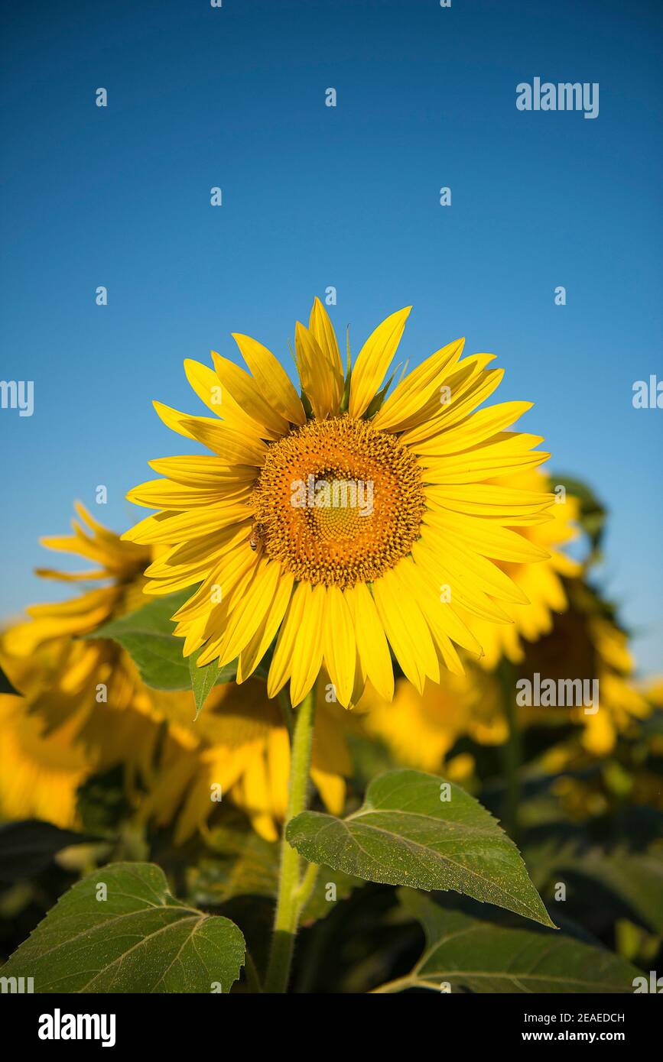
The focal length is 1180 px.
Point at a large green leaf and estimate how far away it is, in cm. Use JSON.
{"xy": [502, 955], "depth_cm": 65.3}
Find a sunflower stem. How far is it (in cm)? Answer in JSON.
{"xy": [290, 854], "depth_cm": 58.5}
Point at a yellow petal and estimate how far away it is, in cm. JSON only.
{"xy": [339, 645], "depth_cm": 58.5}
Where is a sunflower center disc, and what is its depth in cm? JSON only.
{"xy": [338, 501], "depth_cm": 60.8}
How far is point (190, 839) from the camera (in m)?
0.744
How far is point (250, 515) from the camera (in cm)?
59.0
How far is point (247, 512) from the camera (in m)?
0.588
